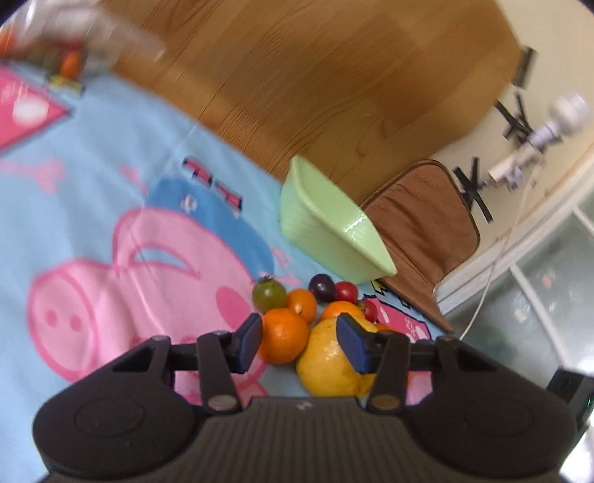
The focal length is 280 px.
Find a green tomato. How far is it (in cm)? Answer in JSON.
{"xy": [267, 293], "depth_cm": 19.8}
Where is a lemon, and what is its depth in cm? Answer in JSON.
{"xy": [330, 360], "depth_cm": 16.5}
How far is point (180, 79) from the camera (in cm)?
32.8
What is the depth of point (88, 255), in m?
0.123
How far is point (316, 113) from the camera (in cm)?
40.8
